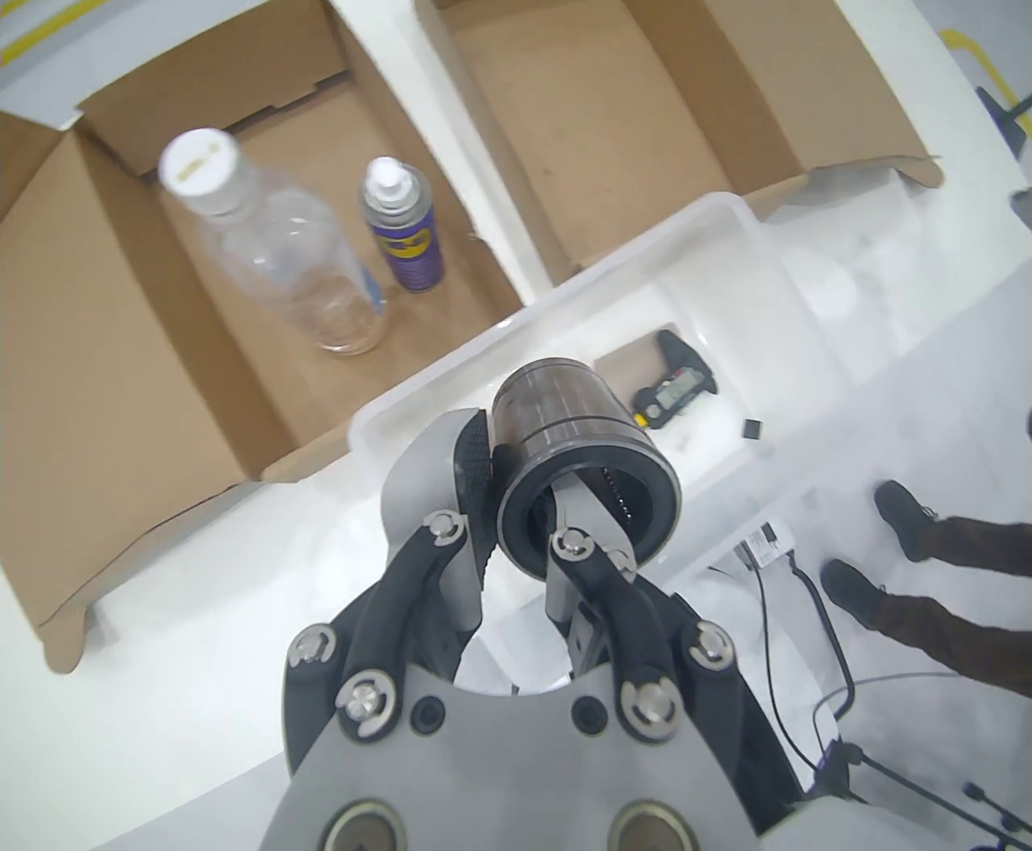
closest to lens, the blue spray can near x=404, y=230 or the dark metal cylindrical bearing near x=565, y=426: dark metal cylindrical bearing
